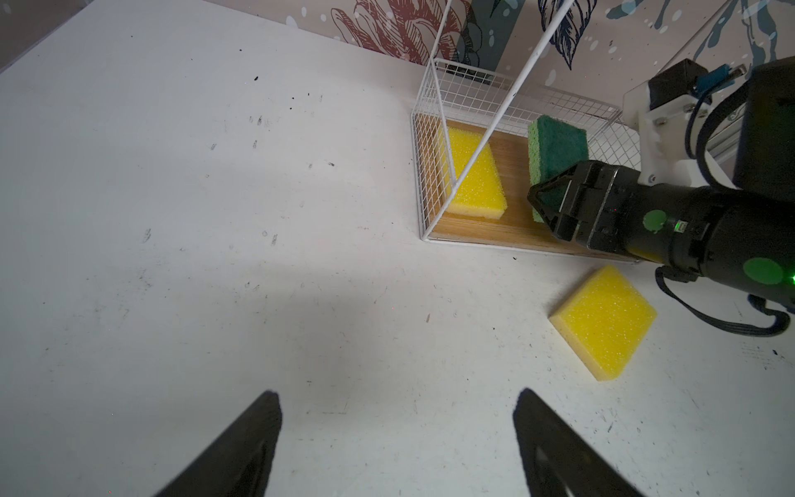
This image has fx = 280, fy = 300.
1. fingertips to the green sponge at pixel (556,146) under 73 cm?
Options: Yes | No
Yes
